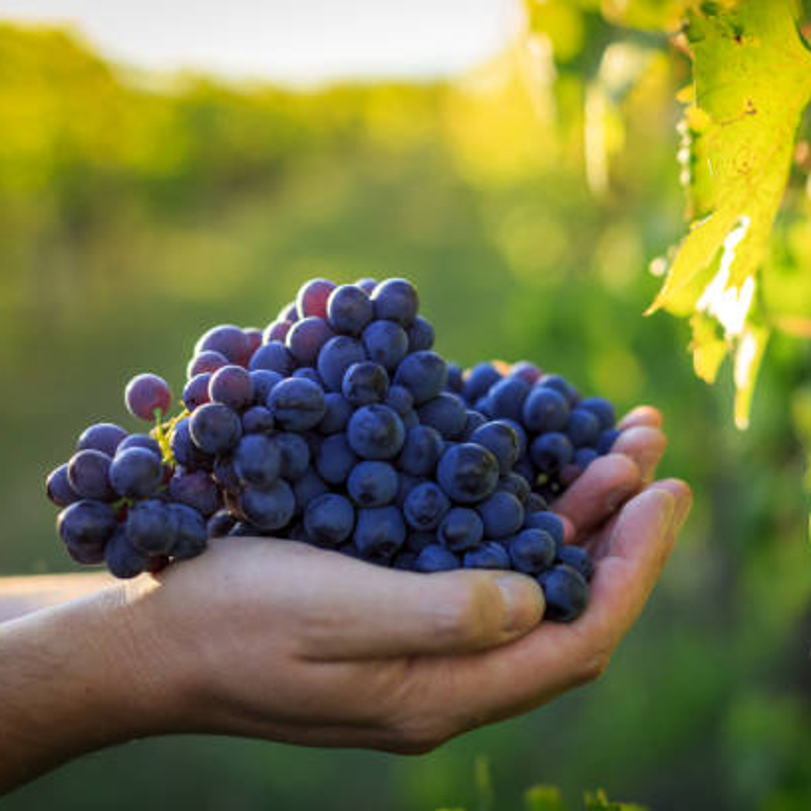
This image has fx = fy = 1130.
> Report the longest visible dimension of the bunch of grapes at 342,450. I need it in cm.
18.5 cm
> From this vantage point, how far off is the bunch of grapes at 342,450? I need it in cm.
37.3 cm
